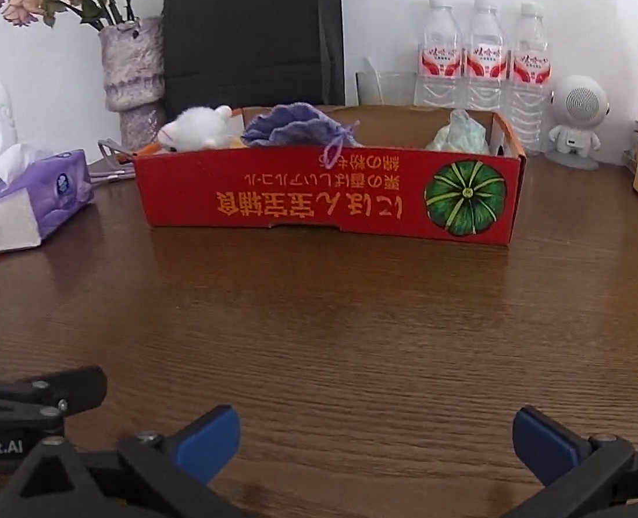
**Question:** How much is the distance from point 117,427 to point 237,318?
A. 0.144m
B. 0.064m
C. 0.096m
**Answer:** C. 0.096m

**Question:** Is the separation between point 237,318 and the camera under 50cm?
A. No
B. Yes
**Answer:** B. Yes

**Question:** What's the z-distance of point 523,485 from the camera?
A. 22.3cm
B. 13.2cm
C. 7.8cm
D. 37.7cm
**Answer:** B. 13.2cm

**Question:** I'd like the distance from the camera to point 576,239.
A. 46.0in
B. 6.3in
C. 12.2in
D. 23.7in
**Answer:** C. 12.2in

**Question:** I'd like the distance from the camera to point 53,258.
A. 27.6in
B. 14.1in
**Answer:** B. 14.1in

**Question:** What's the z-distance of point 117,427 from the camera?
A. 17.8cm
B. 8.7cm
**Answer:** A. 17.8cm

